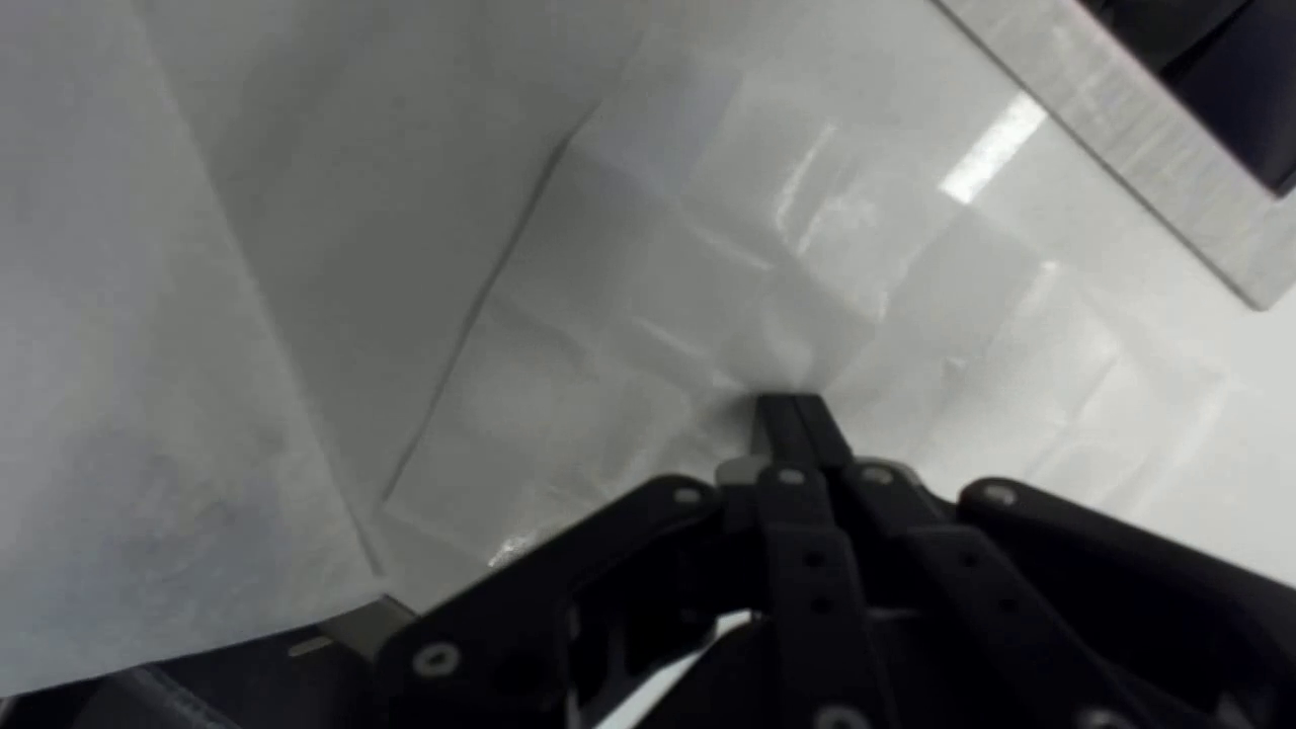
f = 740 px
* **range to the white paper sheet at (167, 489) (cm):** 17.4
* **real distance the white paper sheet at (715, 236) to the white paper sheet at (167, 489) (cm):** 14.0
